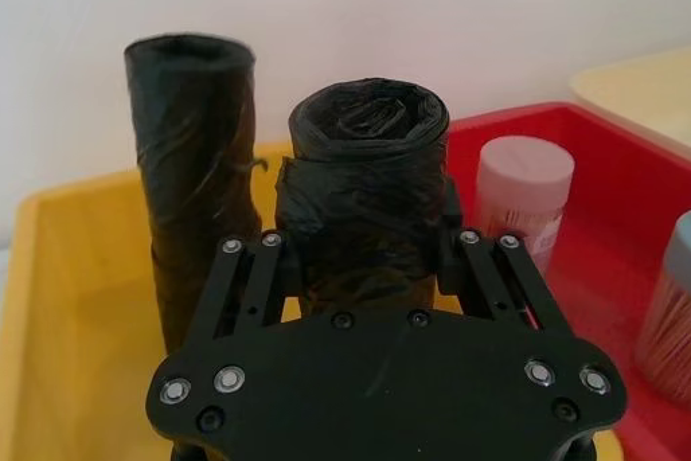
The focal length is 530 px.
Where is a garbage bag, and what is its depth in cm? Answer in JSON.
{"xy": [188, 79], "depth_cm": 19.0}
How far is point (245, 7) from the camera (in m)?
0.351
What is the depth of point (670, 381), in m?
0.244
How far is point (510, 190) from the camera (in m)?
0.277
